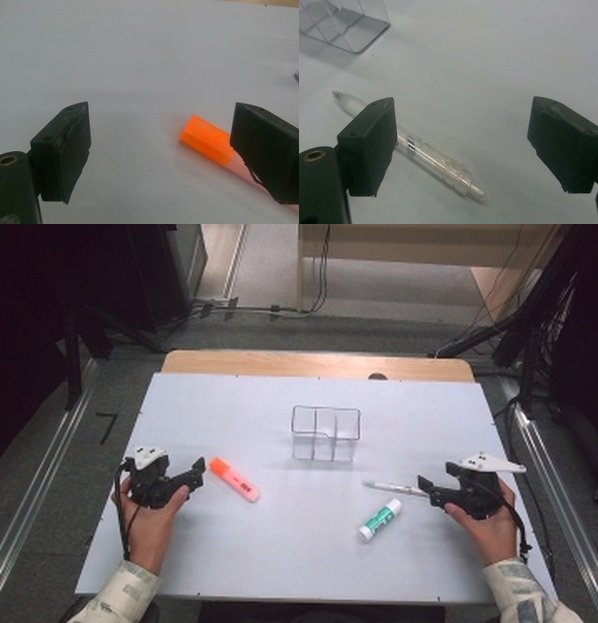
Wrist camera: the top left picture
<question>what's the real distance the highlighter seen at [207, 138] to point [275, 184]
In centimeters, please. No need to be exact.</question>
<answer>8</answer>
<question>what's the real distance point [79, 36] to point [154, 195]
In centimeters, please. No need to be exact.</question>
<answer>19</answer>
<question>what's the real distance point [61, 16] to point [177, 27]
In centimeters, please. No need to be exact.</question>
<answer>15</answer>
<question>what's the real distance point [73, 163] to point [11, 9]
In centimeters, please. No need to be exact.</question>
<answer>25</answer>
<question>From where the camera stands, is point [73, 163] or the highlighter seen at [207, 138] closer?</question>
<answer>point [73, 163]</answer>
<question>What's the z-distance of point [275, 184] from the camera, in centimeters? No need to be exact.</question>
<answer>8</answer>
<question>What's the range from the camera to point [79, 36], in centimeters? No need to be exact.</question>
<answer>22</answer>
